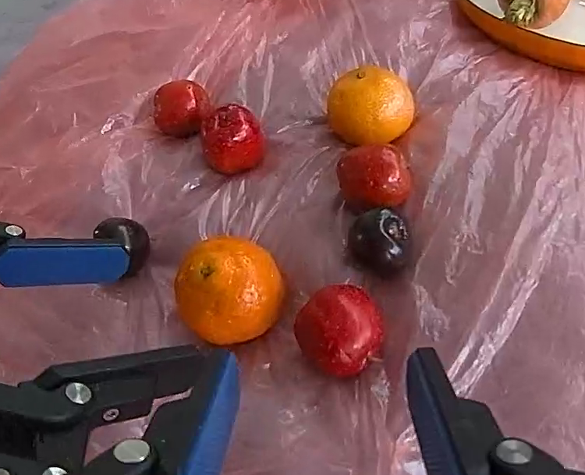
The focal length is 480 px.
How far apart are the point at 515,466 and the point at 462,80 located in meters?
0.232

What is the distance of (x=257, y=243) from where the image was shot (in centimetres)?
21.8

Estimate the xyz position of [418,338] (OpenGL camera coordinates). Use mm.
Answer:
(46, -37, -170)

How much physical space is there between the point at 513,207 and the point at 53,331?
0.710 feet

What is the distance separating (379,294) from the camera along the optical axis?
18.8cm

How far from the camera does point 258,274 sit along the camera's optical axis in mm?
186

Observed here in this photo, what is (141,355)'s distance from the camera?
13.6cm

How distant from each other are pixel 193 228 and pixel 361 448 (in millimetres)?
131

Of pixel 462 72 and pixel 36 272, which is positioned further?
pixel 462 72

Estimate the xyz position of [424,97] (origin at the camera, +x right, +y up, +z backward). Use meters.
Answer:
(0.071, 0.076, -0.247)

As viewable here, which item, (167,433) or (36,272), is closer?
(167,433)

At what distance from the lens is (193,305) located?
18.4cm

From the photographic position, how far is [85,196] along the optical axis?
0.245m

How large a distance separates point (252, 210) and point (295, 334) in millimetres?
74

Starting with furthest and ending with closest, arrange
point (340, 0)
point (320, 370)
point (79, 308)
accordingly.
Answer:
point (340, 0), point (79, 308), point (320, 370)

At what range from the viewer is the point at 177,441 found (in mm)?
82

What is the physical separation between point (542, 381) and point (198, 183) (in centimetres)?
18.6

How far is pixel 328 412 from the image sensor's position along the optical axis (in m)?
0.164

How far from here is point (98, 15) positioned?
340 mm

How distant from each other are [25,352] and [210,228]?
0.363ft

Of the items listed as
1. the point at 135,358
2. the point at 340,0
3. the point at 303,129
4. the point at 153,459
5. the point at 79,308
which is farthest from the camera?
the point at 340,0

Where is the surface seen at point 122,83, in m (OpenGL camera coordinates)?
(-0.114, 0.102, -0.295)
